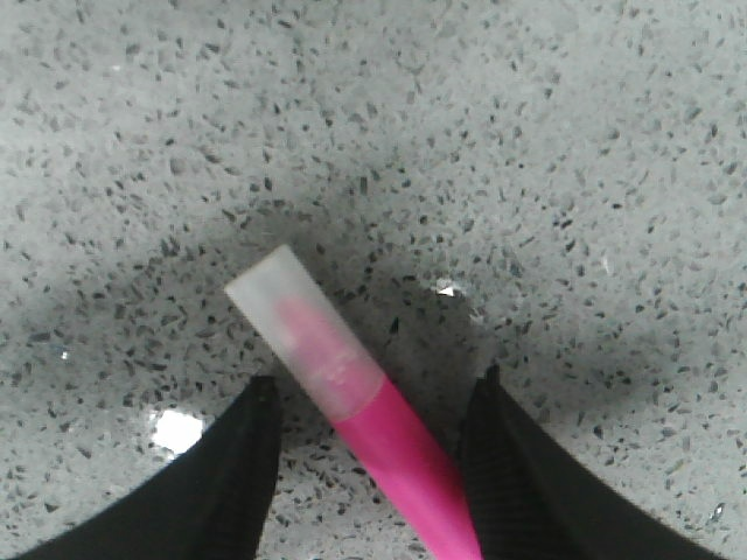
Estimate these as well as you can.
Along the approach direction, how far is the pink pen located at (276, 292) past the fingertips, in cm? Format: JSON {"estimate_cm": 0.7}
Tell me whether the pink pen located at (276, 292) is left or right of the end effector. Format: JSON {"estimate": "left"}
